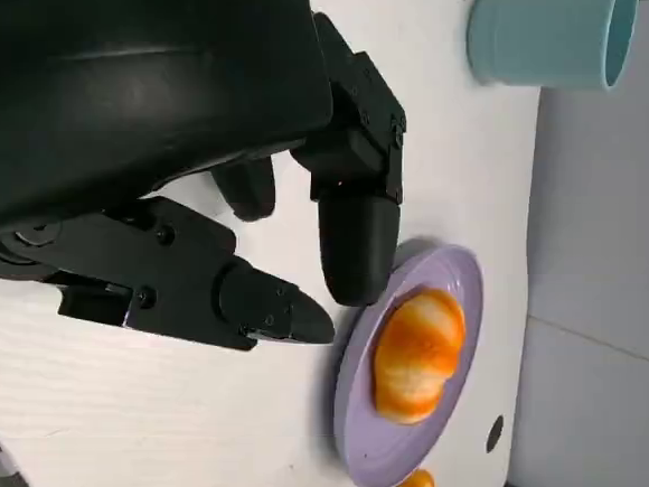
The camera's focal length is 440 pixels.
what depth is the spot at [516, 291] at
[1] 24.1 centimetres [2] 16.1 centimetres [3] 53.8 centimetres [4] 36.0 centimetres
[3]
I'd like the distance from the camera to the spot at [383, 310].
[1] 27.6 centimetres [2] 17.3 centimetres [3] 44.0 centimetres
[1]
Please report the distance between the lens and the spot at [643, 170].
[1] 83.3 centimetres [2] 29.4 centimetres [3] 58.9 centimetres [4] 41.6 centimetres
[4]
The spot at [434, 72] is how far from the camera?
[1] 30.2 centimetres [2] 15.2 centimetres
[1]
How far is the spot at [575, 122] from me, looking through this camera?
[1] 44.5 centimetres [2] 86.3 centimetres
[1]
